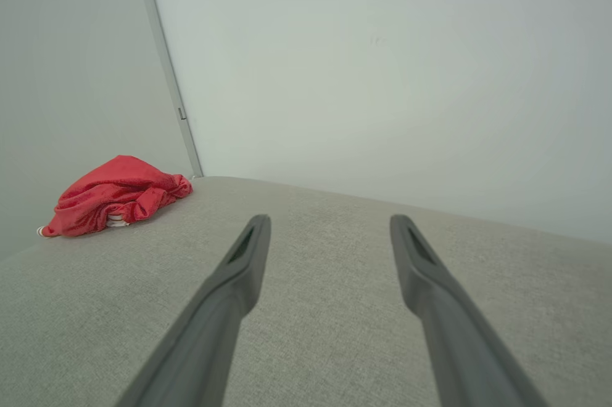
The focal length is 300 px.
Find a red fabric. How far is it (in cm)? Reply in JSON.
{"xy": [126, 188], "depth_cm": 47.2}
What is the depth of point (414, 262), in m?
0.085
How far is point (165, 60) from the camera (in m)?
0.867
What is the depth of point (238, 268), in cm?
8.4
